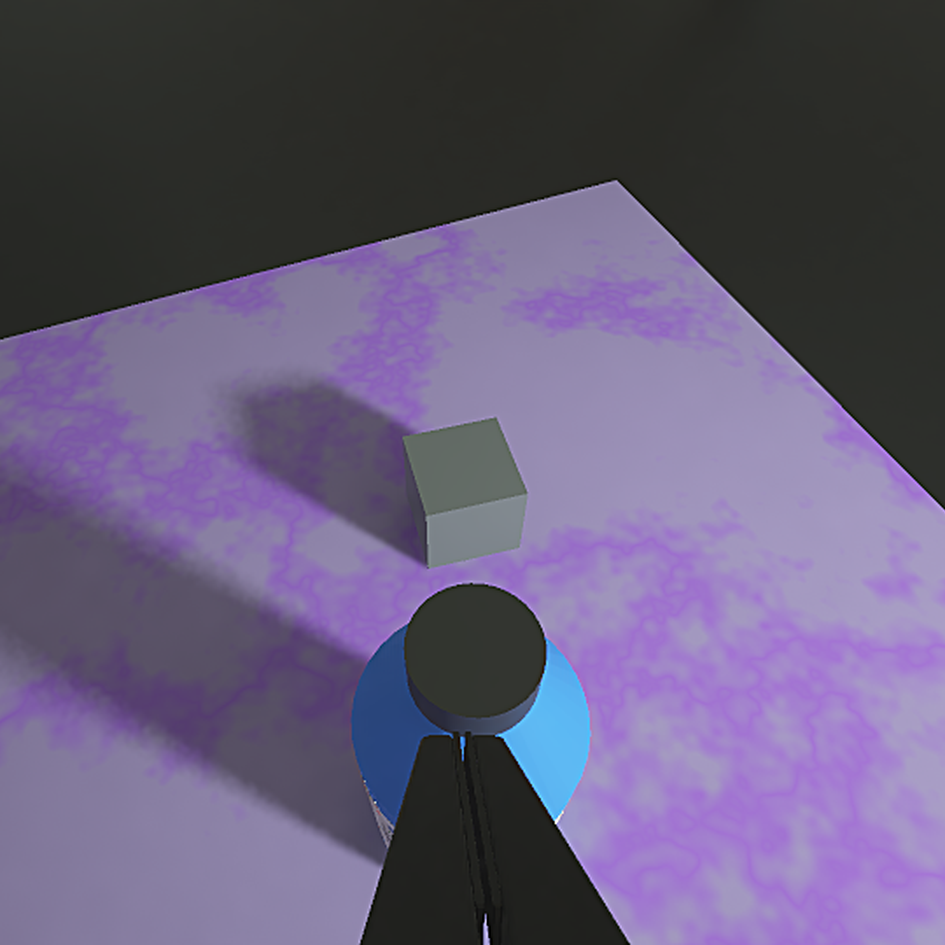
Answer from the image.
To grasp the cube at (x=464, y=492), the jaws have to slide right.
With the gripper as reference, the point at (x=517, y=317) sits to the right.
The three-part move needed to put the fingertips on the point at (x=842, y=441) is 21cm right, 0cm up and 26cm forward.
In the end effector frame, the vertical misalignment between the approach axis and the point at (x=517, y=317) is 7cm up.
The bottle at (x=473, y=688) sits 4cm from the gripper's fingertips.
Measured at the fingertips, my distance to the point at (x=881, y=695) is 25cm.
